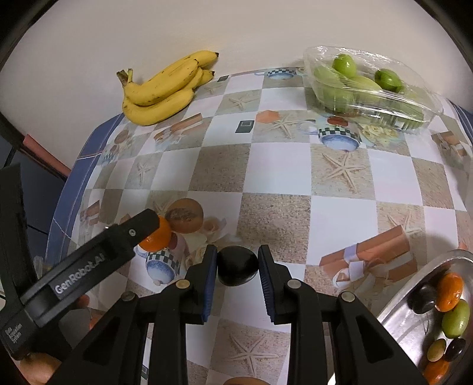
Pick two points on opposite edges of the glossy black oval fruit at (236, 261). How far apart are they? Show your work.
Physical size ~ 2.7 cm
Edge pixels: (236, 245), (238, 285)
Apparent size = sqrt((238 - 236)**2 + (285 - 245)**2) = 40 px
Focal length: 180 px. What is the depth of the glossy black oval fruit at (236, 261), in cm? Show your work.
Depth = focal length * physical size / apparent size = 180 * 2.7 / 40 = 12.2 cm
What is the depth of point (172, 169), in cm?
22.7
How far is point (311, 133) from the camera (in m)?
0.181
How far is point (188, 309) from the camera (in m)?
0.067
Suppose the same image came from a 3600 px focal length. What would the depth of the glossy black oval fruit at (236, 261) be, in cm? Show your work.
Depth = focal length * physical size / apparent size = 3600 * 2.7 / 40 = 243.0 cm
